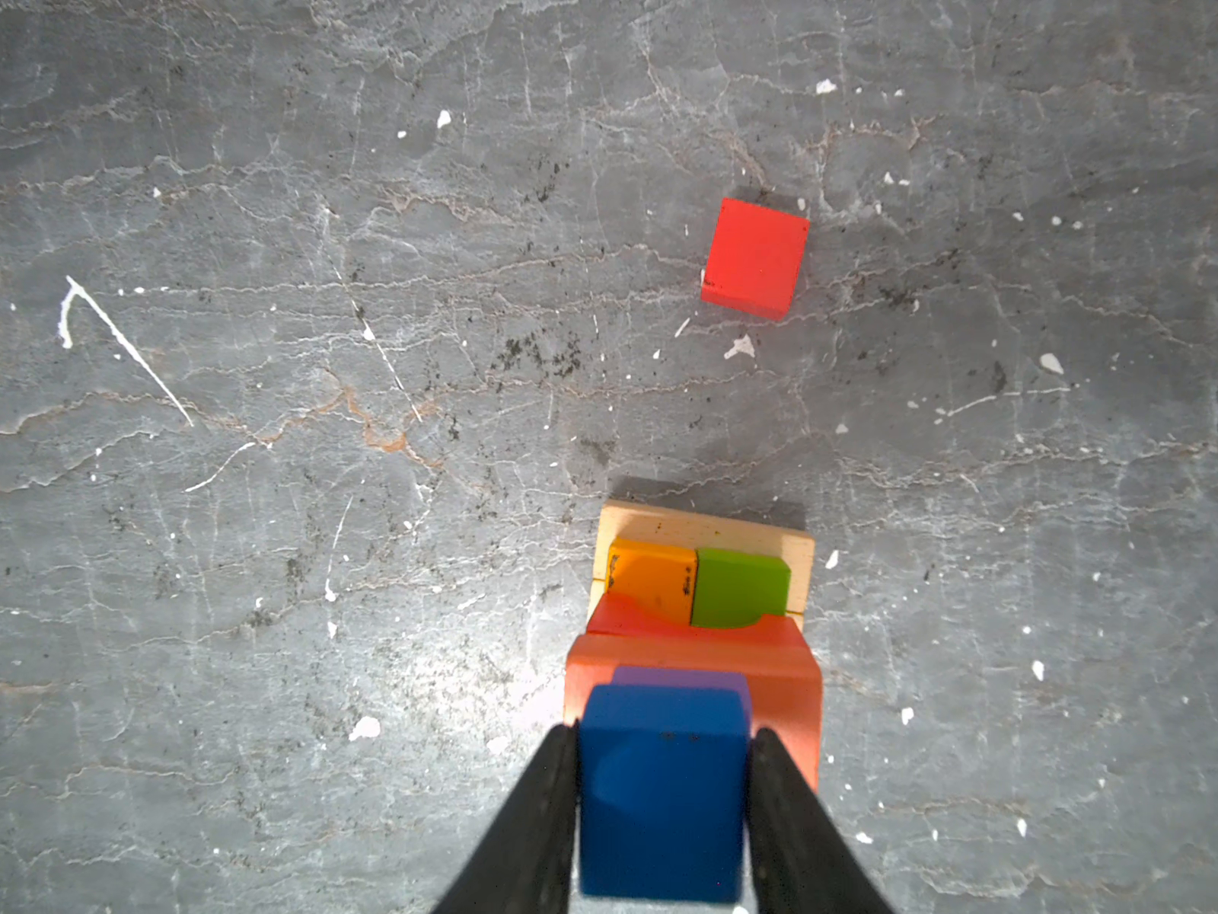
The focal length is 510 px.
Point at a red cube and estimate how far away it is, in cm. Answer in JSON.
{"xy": [757, 249], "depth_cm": 17.0}
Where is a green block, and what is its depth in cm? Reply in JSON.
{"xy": [742, 585], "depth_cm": 16.1}
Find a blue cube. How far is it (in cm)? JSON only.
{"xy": [661, 740], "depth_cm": 8.7}
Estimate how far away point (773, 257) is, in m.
0.17
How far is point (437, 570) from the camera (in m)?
0.20
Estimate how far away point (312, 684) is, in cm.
19.9
